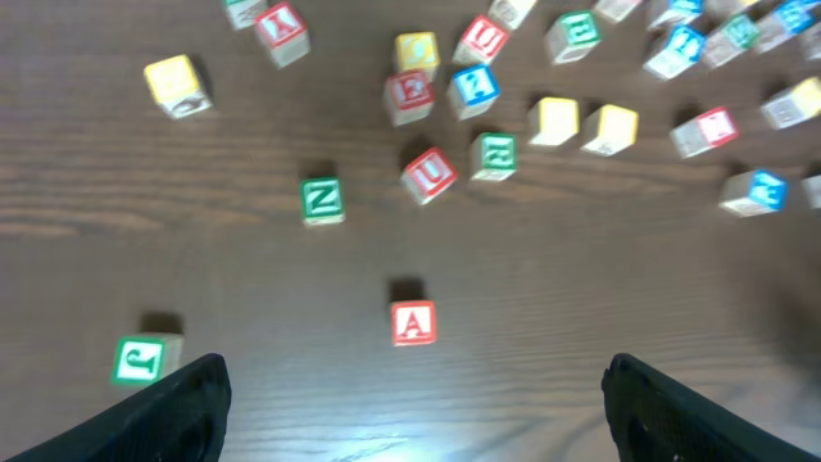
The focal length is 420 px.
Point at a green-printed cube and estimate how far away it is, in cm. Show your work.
Location: (323, 205)
Edges: (320, 179), (324, 224)
Size in pixels = sqrt((324 - 320)^2 + (224 - 179)^2) = 45 px
Actual size: about 3.3 cm
Distance = focal length * actual size / size in pixels = 420 * 3.3 / 45 = 30.8 cm
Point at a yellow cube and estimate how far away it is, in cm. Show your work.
Location: (554, 113)
Edges: (529, 121), (577, 121)
Size in pixels = 577 - 529 = 48 px
Actual size: about 3.9 cm
Distance = focal length * actual size / size in pixels = 420 * 3.9 / 48 = 34.1 cm
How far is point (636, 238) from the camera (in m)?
0.370
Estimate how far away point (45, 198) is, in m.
0.307
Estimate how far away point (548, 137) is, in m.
0.351
